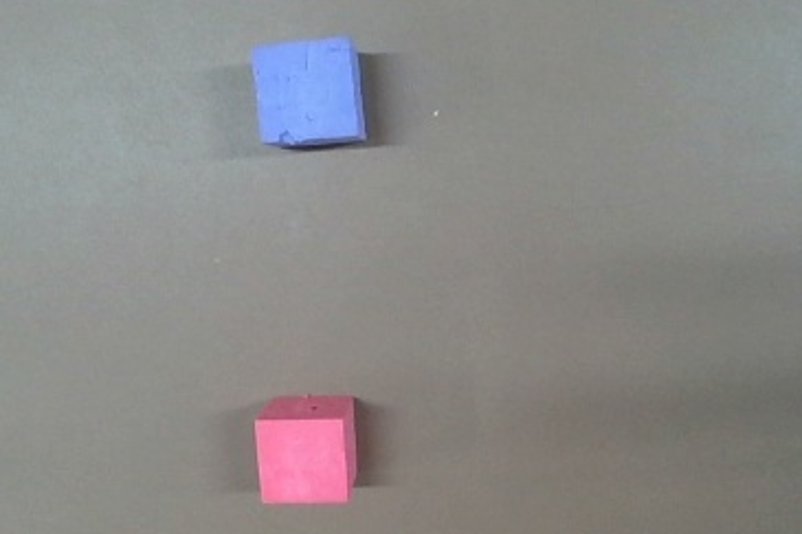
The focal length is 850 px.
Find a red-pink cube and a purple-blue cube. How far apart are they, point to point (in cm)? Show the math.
Red-pink cube: at (304, 431), depth ≈ 57.1 cm
Purple-blue cube: at (304, 80), depth ≈ 52.2 cm
Gap across the image ≈ 21.9 cm
Depth gap = 57.1 - 52.2 = 4.9 cm
Distance = √(gap across the image² + depth gap²) = √(21.9² + 4.9²) = 22.4 cm
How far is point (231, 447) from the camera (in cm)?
63.7
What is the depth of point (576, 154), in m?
0.583
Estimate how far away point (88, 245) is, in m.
0.607
